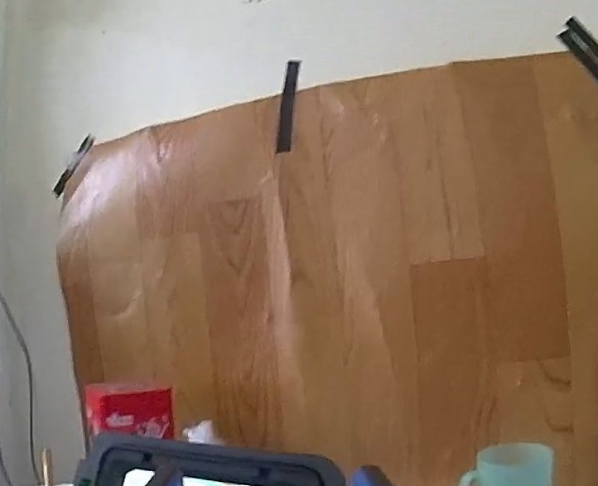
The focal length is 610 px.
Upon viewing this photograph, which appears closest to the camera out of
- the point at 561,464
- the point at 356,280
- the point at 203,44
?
the point at 561,464

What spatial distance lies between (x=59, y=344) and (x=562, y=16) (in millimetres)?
829

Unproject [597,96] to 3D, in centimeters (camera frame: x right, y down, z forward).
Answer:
(34.8, -18.1, 65.1)

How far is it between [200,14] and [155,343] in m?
0.475

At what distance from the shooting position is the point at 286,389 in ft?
2.441

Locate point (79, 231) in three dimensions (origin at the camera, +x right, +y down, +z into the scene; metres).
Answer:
(-0.316, -0.022, 0.859)

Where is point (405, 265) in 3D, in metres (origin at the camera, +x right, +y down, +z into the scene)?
(0.123, 0.024, 0.707)

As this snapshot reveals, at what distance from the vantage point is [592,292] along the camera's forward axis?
2.069 feet

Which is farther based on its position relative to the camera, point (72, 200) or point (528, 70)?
point (72, 200)

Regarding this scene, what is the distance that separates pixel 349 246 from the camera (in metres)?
0.733

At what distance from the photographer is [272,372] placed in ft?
2.467

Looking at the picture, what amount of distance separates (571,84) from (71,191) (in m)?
0.698

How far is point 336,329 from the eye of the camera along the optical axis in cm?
73.0

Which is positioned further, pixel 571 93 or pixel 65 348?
pixel 65 348

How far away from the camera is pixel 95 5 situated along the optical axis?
36.40 inches

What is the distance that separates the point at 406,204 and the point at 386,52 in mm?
200

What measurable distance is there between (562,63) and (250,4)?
424mm

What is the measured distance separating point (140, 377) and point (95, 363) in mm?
78

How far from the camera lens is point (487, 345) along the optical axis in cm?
66.6

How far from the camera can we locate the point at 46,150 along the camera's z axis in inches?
36.16

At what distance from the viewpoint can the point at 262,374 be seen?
756 millimetres

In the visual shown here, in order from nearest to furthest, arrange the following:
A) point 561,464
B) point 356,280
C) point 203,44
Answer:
point 561,464, point 356,280, point 203,44

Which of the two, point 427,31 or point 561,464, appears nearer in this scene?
point 561,464
